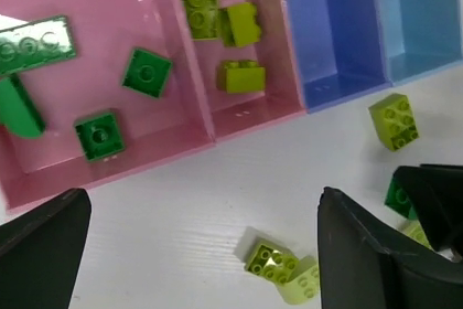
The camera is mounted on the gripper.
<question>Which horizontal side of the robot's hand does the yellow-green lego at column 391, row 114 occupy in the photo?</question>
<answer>right</answer>
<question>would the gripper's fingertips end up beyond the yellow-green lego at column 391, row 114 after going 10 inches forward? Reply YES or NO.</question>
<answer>YES</answer>
